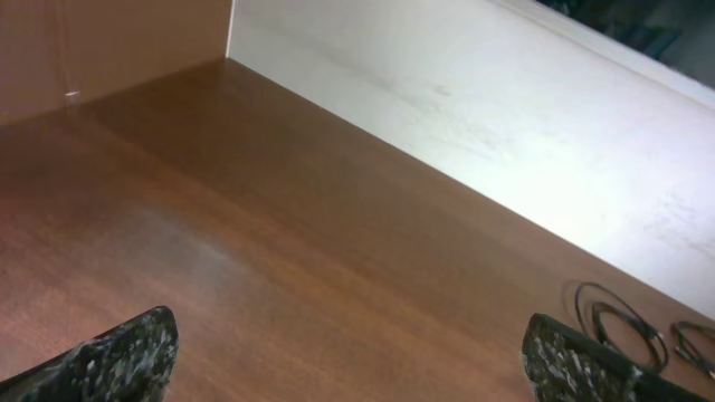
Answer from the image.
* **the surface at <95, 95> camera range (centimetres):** 61
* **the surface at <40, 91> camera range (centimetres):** 52
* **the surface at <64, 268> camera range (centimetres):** 39
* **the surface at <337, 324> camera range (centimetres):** 47
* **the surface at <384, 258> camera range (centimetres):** 59
